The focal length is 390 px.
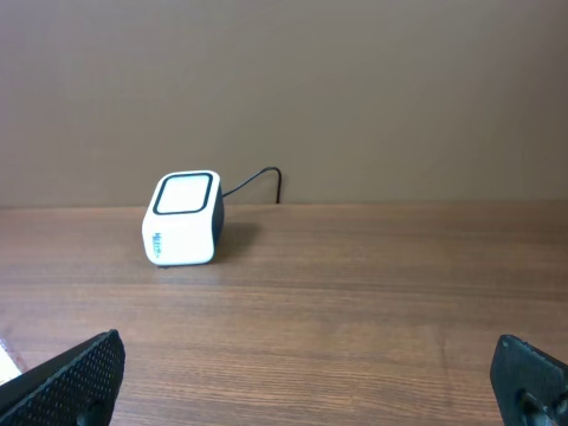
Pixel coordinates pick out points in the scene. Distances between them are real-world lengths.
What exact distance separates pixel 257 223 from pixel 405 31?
0.34 meters

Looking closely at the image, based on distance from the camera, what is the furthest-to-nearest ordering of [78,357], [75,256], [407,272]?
[75,256], [407,272], [78,357]

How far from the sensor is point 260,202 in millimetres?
655

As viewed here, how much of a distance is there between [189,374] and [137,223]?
35.9cm

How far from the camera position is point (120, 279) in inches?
19.20

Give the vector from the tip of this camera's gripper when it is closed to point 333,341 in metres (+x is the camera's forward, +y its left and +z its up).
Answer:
(0.256, -0.040, -0.084)

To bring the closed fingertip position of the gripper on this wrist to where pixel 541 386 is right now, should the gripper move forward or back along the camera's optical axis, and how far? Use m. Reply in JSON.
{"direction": "back", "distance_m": 0.022}

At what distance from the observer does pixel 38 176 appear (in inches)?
28.02

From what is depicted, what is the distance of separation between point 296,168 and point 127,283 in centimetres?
29.6

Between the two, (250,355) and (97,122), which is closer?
(250,355)

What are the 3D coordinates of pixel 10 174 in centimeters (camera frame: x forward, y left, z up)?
(72.0, 49.4, 7.0)

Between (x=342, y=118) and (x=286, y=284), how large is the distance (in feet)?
0.88

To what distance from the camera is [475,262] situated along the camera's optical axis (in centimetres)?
44.0

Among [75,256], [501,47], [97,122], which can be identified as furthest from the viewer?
[97,122]

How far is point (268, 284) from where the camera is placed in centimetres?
44.5

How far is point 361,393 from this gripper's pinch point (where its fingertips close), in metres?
0.24

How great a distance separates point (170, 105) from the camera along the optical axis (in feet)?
1.99

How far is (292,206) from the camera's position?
2.072ft

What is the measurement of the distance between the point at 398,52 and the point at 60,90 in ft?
1.72

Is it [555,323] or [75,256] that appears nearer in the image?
[555,323]

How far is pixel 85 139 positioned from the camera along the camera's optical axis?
659 millimetres

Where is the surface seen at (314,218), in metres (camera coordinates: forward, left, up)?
(0.588, -0.047, -0.008)

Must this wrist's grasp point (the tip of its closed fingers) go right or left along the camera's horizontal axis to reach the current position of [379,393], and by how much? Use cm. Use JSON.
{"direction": "right", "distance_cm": 6.9}

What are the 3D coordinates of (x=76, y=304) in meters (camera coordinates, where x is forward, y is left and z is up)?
(0.448, 0.235, -0.104)

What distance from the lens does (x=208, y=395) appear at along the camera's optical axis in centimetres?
31.3

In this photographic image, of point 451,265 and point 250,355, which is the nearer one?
point 250,355

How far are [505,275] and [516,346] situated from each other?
0.38 metres
